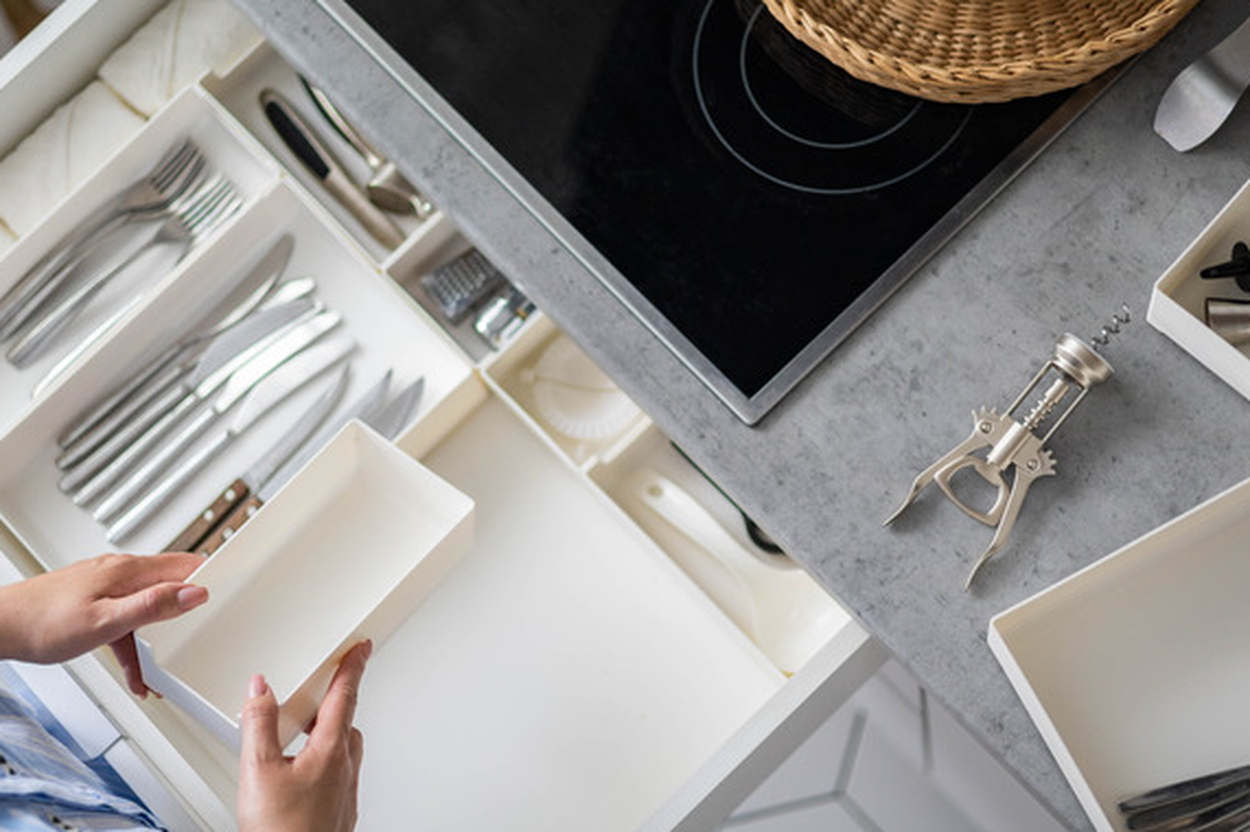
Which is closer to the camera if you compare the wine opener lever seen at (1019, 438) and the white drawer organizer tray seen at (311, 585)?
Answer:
wine opener lever
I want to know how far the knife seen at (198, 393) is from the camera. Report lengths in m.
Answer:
1.42
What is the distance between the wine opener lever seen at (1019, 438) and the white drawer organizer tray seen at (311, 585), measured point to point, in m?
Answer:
0.49
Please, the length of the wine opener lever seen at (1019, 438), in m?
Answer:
0.18
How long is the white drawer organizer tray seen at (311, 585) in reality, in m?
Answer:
0.22
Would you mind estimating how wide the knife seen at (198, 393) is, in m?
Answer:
0.02
